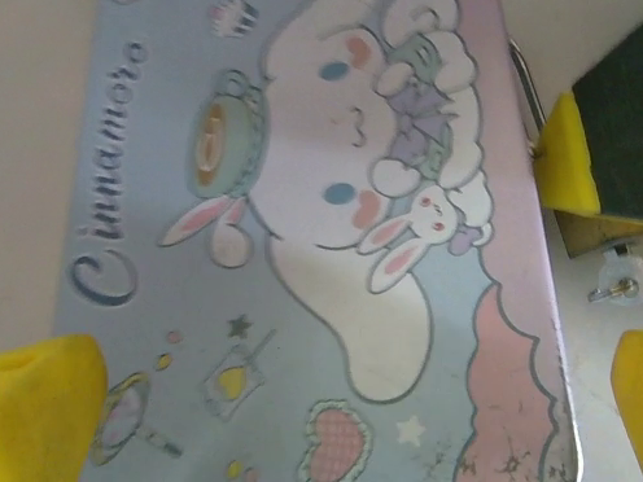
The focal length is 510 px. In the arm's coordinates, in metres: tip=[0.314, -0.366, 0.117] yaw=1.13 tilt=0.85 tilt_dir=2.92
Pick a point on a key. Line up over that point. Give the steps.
Key: pixel (620, 280)
Going straight down, the gripper lands at: (381, 361)
Gap right in the picture ≈ 0.067 m
Gap up in the picture ≈ 0.025 m
Picture right, in the arm's axes = (cos(yaw), sin(yaw)) = (cos(1.13), sin(1.13)) = (0.427, 0.904)
Picture up, in the arm's axes = (-sin(yaw), cos(yaw)) = (-0.904, 0.427)
Move = gap right × picture right + gap up × picture up = 0.067 × (0.427, 0.904) + 0.025 × (-0.904, 0.427) = (0.006, 0.071) m
New position = tip + move = (0.314, -0.366) + (0.006, 0.071) = (0.320, -0.295) m
Distance to move = √(0.006² + 0.071²) = 0.071 m
Lined up already (within 0.02 m)? 0.071 ≥ 0.02, so no
